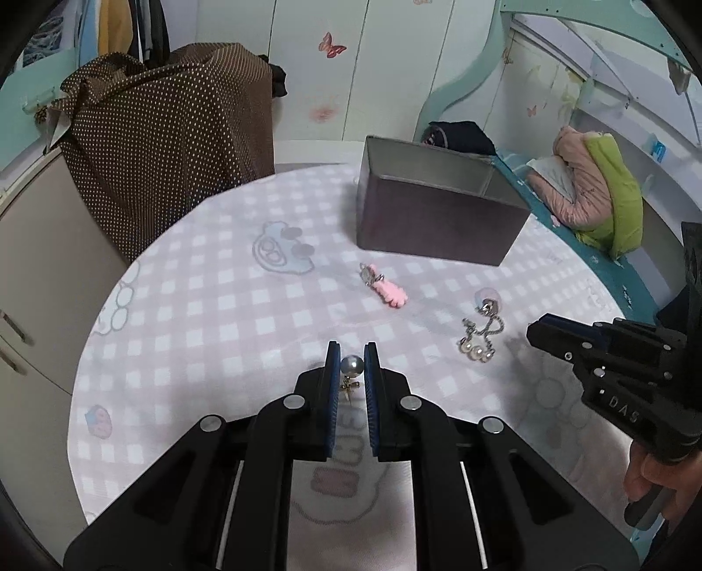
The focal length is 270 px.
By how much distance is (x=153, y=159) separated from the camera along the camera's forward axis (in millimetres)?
433

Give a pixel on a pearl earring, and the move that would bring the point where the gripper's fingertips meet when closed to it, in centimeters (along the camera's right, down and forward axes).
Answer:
(352, 366), offset (0.1, 0.5, -0.6)

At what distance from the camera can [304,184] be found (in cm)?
28.0

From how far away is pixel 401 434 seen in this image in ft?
0.224

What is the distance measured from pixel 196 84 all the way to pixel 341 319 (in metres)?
0.525

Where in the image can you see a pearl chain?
(479, 336)

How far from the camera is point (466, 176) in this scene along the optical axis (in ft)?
0.845

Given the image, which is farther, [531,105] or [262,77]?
[531,105]

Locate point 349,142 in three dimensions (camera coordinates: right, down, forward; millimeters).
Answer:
(-11, -701, 1219)

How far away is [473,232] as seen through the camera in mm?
204

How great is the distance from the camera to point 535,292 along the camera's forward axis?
0.715 ft

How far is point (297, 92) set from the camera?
996 mm

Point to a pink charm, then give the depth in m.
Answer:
[388, 292], 0.186 m

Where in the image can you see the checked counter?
(211, 308)

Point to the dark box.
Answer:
(435, 224)

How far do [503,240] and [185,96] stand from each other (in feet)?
1.907

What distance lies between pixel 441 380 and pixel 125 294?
0.786 ft

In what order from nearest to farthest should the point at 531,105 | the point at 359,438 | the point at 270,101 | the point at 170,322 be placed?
the point at 359,438, the point at 170,322, the point at 270,101, the point at 531,105

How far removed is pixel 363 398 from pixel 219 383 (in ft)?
0.272

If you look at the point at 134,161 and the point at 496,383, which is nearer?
the point at 496,383

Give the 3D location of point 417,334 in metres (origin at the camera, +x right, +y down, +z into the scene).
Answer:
(0.043, 0.035, 0.174)

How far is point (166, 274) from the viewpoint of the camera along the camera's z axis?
17.7 centimetres
